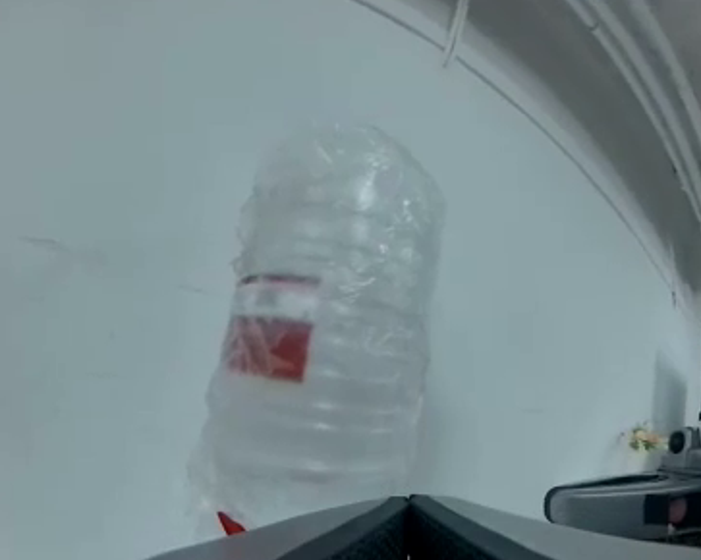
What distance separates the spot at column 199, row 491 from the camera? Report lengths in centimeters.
26.2
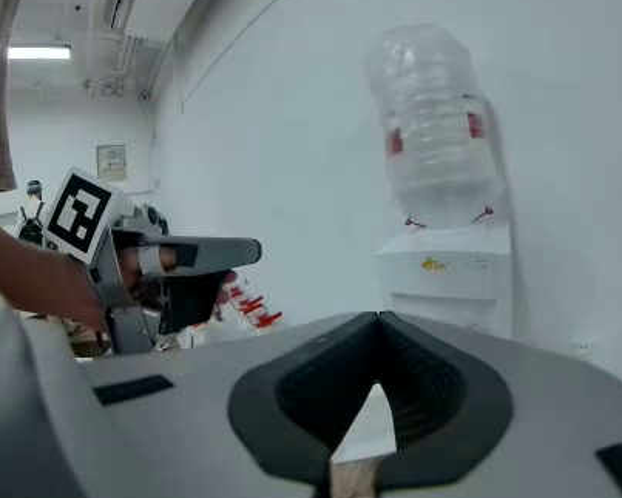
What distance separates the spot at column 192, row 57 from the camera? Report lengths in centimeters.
184.1
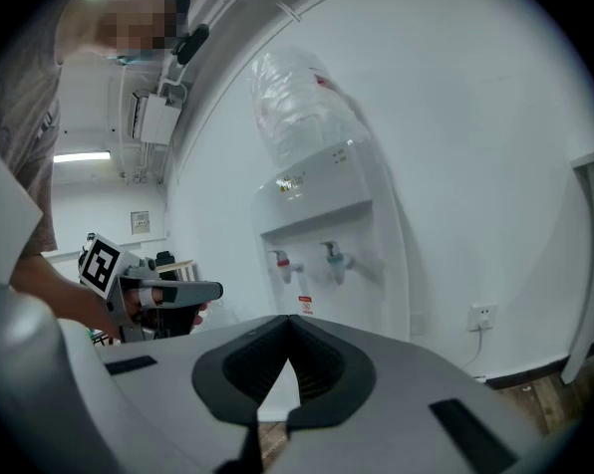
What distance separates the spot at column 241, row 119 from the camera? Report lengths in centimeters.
83.8
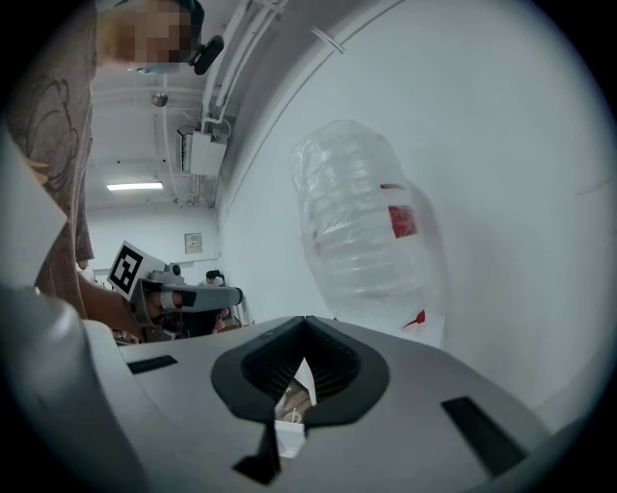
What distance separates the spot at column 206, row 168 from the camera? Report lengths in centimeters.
208.3
